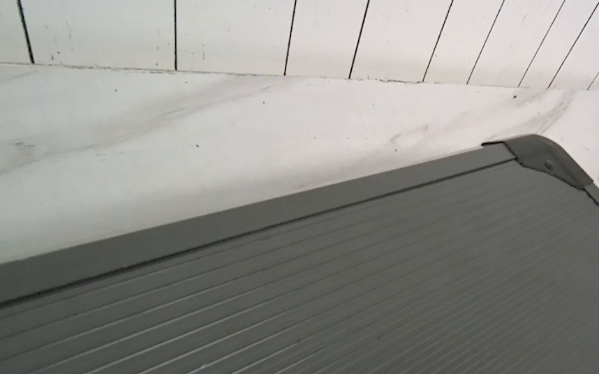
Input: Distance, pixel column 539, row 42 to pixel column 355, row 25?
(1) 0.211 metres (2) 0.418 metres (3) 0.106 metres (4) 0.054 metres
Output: (1) 0.211 metres
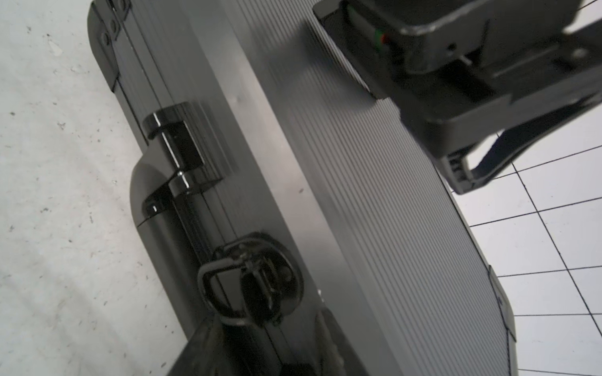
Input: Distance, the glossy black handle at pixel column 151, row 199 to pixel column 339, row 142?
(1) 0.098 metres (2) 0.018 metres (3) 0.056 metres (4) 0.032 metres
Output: (1) 0.098 metres
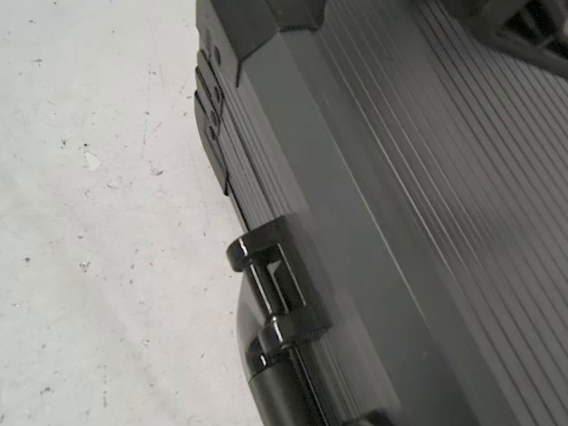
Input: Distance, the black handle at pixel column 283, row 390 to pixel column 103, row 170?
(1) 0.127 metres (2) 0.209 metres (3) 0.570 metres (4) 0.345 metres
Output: (1) 0.127 metres
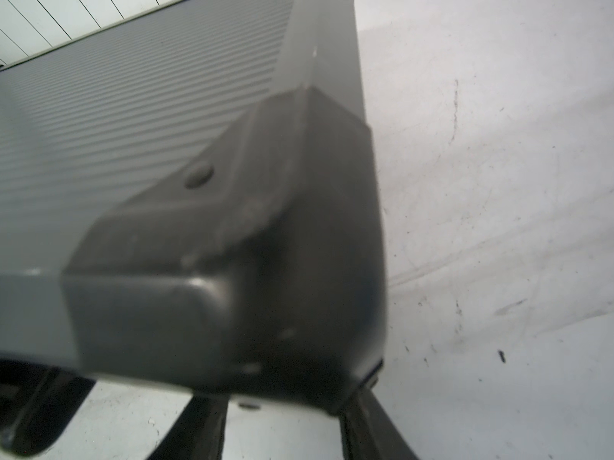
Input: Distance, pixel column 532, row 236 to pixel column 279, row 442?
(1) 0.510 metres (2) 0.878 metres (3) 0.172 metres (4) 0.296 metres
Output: (3) 0.172 metres
